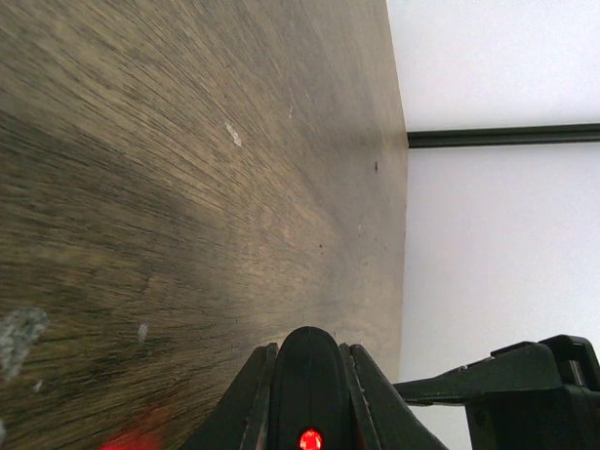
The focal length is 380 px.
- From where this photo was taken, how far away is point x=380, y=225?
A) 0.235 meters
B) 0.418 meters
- B
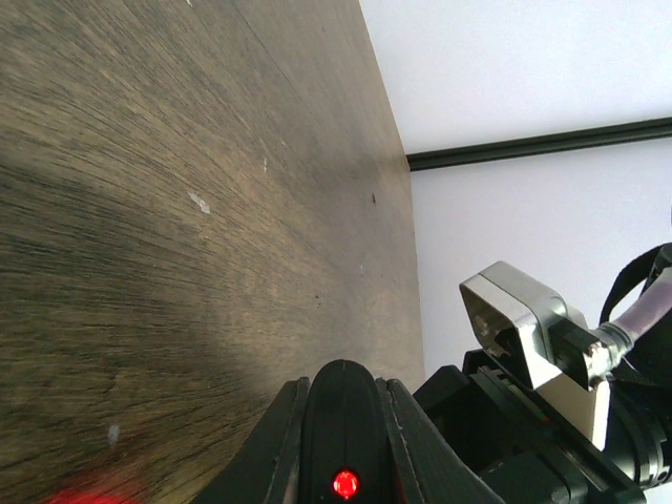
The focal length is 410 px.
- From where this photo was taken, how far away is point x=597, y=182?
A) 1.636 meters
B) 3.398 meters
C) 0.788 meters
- C
